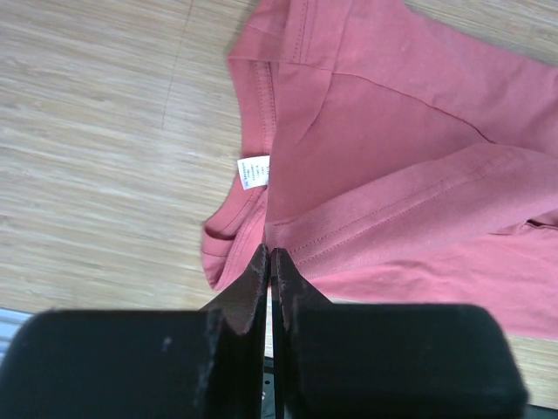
Question: How big is the depth gap between pixel column 540, row 323 and the cloth at pixel column 392, row 157? A rough figure will do. Say it as you would aloud.
Answer: Nine centimetres

Question: For pixel column 131, row 239 and pixel column 463, row 215, which is farther from the camera?
Answer: Pixel column 131, row 239

Question: Is pixel column 122, row 261 nearer the camera than pixel column 301, row 122 is? (yes/no)
Answer: No

Question: Estimate depth: pixel column 43, row 216. A rough figure will do. Say it as you would aloud.
Answer: Thirty-one centimetres

